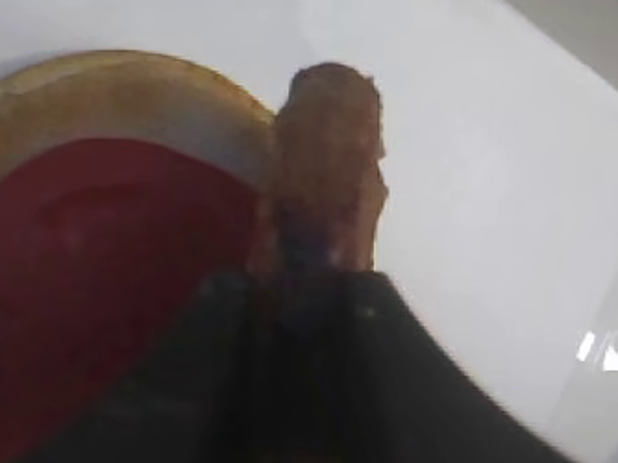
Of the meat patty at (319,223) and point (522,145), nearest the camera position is the meat patty at (319,223).
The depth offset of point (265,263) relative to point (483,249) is -5.2 inches.
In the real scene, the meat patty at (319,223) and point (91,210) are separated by 3.1 inches, point to point.
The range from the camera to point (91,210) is 7.1 inches.
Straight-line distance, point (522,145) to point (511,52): 1.0 inches.
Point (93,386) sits 7.2 inches from the camera.
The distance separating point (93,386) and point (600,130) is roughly 6.3 inches.
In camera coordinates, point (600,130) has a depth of 10.3 inches.
